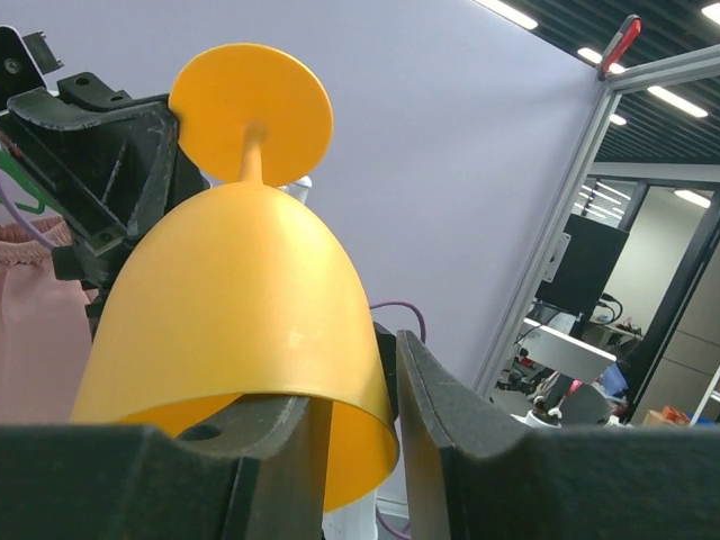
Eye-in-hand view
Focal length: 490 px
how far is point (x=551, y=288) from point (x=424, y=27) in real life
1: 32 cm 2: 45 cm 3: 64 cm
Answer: 3
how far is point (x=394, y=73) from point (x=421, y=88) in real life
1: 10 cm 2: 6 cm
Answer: 2
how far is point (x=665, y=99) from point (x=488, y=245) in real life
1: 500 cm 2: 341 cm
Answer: 1
